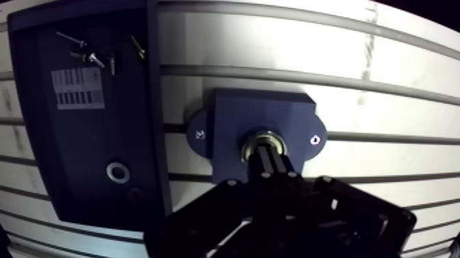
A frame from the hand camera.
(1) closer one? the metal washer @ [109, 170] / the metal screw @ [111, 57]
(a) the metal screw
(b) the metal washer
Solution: (a) the metal screw
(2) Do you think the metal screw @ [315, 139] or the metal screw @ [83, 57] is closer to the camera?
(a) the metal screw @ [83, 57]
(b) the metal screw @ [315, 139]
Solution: (a) the metal screw @ [83, 57]
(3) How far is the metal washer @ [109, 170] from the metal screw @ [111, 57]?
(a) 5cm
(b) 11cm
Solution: (b) 11cm
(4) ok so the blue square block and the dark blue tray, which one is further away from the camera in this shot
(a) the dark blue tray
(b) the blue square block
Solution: (a) the dark blue tray
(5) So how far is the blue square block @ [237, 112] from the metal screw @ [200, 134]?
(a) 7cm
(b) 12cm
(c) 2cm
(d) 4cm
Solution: (d) 4cm
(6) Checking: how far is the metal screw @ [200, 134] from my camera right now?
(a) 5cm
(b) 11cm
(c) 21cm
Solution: (c) 21cm
